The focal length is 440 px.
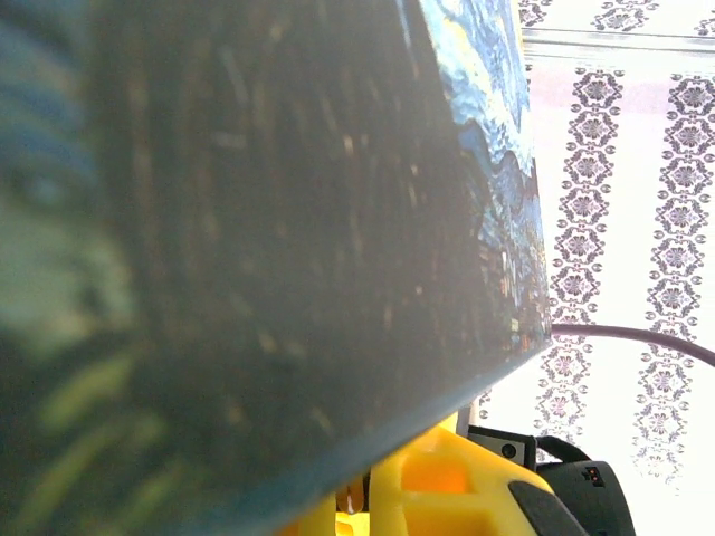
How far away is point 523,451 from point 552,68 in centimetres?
67.6

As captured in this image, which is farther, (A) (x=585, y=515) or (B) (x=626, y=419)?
(B) (x=626, y=419)

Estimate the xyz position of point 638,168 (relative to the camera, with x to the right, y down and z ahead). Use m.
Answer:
(0.431, -0.155, 0.650)

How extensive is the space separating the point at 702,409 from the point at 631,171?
35.4 cm

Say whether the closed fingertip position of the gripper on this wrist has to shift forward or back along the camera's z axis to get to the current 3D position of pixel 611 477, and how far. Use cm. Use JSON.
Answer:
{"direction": "forward", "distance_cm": 13.4}

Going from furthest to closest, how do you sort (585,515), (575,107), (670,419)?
(575,107) > (670,419) > (585,515)

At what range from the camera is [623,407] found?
24.64 inches

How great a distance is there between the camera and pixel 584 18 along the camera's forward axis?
0.623 m

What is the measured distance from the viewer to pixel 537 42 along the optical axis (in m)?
0.667

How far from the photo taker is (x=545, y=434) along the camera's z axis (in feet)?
2.091

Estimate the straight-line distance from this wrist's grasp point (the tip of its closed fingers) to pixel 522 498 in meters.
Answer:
0.042

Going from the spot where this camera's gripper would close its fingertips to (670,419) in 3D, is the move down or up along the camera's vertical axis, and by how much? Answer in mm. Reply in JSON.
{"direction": "down", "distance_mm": 175}

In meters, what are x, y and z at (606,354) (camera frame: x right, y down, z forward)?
(0.373, 0.121, 0.635)

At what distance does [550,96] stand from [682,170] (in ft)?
0.721

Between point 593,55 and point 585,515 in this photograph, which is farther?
point 593,55

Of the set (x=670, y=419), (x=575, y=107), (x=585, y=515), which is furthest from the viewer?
(x=575, y=107)

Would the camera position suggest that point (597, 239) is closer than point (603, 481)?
No

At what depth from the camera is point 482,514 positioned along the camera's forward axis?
0.057 meters

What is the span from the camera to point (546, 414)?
640 millimetres

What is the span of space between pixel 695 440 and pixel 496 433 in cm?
61.3

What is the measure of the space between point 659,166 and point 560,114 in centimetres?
16.4

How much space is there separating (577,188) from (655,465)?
1.353 feet

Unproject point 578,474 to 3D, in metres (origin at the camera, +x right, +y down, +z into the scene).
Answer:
(0.122, 0.108, 0.232)

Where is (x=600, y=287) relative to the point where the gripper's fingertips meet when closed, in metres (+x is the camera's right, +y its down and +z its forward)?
(0.369, -0.011, 0.550)

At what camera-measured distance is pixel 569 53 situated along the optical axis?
0.664m

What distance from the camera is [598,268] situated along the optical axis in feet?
2.122

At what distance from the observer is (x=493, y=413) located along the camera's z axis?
0.650 m
